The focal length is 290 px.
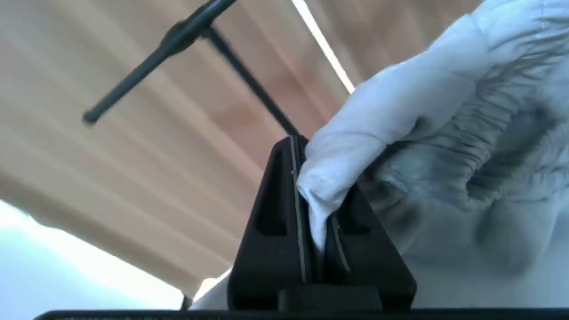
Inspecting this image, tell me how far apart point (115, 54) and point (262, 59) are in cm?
38.5

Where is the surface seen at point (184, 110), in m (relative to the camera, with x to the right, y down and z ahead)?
(-0.283, -0.147, 0.873)

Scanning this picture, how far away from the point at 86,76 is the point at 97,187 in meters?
0.48

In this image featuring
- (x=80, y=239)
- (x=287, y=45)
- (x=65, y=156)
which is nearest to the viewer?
(x=287, y=45)

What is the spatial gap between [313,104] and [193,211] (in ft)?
2.22

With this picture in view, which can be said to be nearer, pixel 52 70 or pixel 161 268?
pixel 52 70

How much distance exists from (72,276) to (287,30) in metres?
1.38

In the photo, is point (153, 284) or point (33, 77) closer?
point (33, 77)

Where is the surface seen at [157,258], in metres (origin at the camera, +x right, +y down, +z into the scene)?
(-0.635, 0.515, 1.524)

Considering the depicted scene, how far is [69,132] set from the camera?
936 millimetres

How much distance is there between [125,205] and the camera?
1.19m

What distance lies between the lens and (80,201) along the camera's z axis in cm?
117.6

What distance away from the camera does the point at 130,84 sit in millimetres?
468

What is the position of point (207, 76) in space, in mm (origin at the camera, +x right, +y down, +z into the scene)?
(-195, -228, 794)

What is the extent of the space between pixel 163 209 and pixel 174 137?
40.0 cm

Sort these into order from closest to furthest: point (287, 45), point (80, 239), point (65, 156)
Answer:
point (287, 45), point (65, 156), point (80, 239)

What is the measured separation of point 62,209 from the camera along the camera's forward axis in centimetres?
121.5

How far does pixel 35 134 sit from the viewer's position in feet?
3.09

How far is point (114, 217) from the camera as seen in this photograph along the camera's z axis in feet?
4.10

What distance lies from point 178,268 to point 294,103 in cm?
122.4

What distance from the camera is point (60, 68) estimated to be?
0.79 meters

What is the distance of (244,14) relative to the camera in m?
0.70

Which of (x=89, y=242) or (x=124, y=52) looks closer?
(x=124, y=52)
